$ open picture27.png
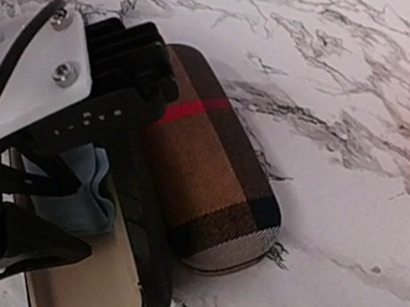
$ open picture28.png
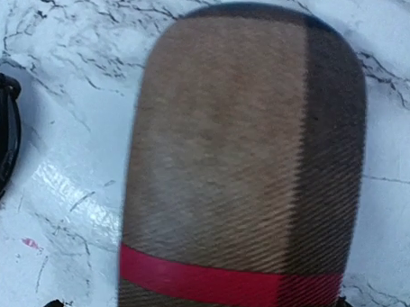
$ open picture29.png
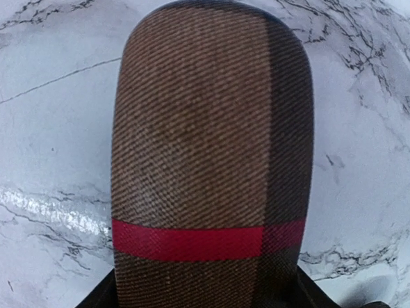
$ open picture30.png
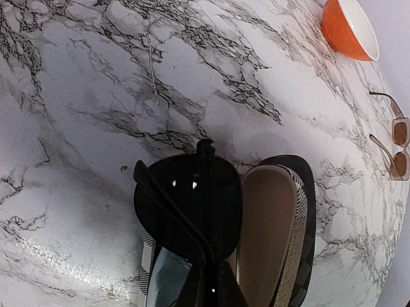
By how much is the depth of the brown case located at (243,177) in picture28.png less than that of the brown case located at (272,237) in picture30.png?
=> 4.7 centimetres
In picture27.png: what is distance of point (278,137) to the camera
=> 28.3 centimetres
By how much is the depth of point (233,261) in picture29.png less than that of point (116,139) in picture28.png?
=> 4.6 centimetres
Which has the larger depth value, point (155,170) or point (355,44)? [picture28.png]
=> Point (355,44)
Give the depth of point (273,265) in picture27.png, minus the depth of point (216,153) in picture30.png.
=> 6.9 centimetres
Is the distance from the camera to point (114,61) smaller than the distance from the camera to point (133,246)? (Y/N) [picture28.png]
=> N
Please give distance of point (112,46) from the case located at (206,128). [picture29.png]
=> 5.6 centimetres
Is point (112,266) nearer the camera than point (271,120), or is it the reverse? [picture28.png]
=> Point (271,120)
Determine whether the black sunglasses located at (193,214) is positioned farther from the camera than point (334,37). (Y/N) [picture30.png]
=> N
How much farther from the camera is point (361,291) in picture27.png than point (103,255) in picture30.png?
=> 9.9 centimetres
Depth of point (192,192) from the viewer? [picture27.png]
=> 21.6 centimetres
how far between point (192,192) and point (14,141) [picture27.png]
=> 10.4 centimetres
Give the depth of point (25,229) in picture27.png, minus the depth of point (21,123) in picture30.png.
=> 4.9 centimetres
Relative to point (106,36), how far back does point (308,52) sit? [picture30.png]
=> 9.8 centimetres
